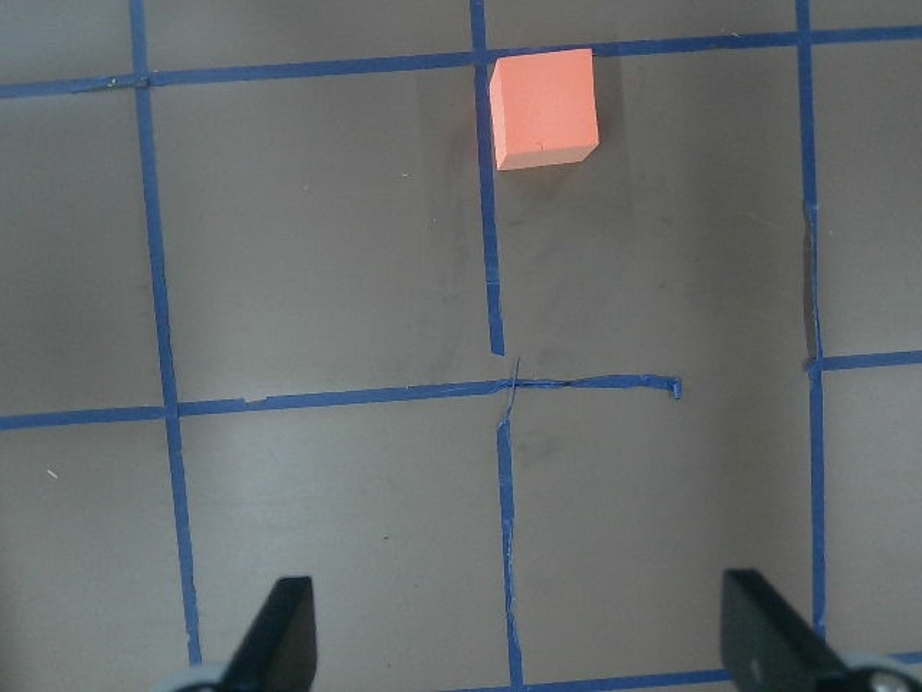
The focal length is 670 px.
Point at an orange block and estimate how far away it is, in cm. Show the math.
Position in the image: (543, 110)
Endpoints: (538, 54), (548, 164)
Apparent size = √((548 − 538)² + (164 − 54)²) = 110 px
Actual size ≈ 7.0 cm
Depth = focal length × actual size ÷ apparent size = 670 × 7.0 ÷ 110 = 42.6 cm
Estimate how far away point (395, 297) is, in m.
0.495
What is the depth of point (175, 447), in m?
0.500
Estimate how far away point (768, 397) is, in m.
0.505
